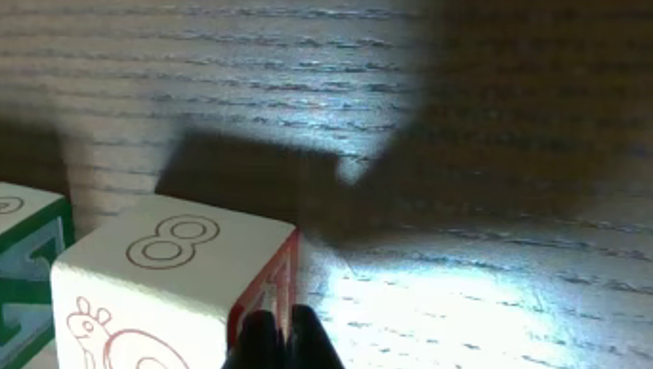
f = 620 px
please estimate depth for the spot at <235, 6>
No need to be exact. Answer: Approximately 4 in.
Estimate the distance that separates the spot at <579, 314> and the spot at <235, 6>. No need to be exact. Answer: Approximately 3 in.
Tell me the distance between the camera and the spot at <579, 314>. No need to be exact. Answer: Approximately 4 in.
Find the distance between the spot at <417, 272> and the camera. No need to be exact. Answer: Approximately 4 in.
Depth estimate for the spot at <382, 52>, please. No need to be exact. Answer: Approximately 4 in.
